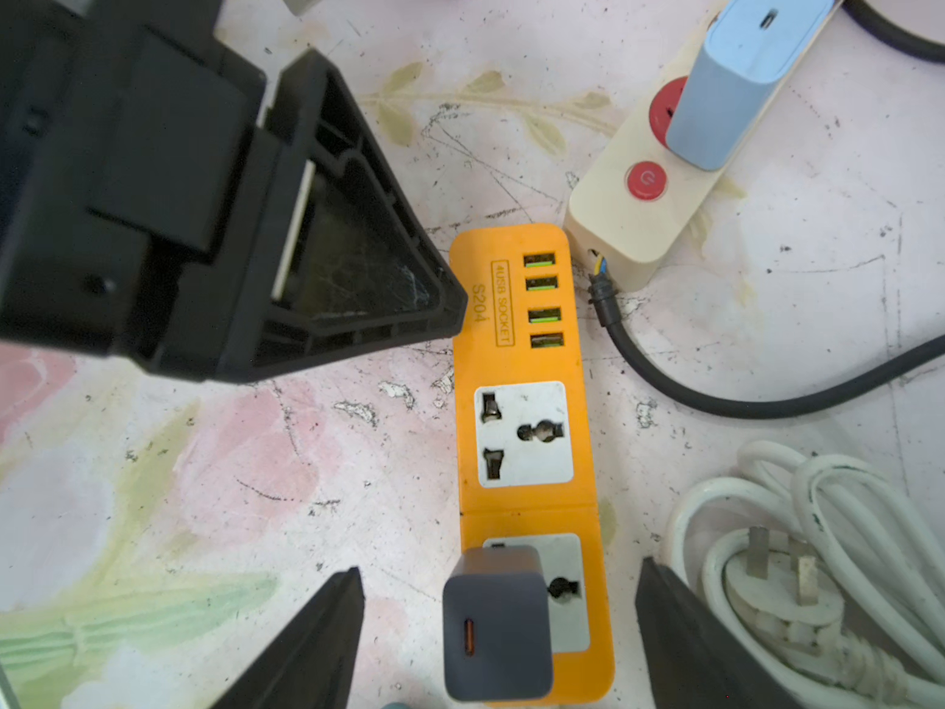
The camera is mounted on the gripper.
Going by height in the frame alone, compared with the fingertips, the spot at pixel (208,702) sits lower.
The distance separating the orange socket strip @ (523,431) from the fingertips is 6 cm.
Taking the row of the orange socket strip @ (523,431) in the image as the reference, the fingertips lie below it.
